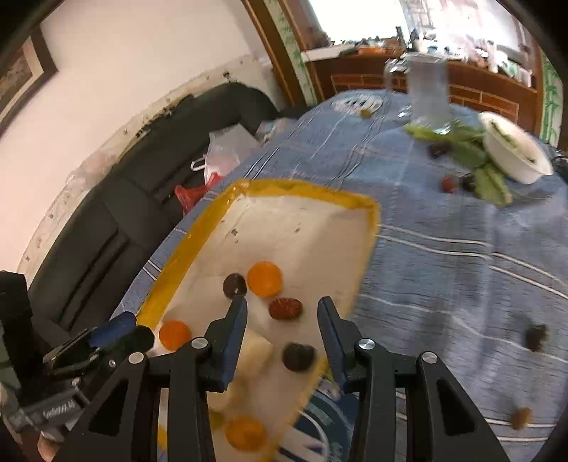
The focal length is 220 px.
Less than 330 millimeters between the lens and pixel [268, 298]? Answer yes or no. Yes
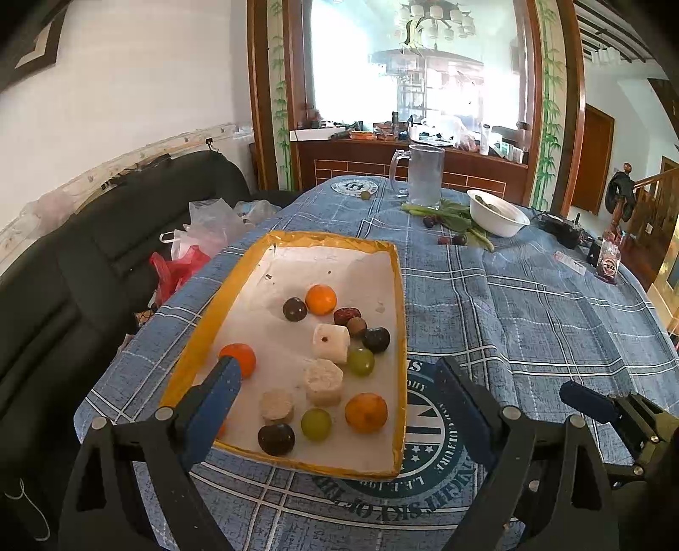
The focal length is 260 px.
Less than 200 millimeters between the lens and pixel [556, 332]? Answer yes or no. No
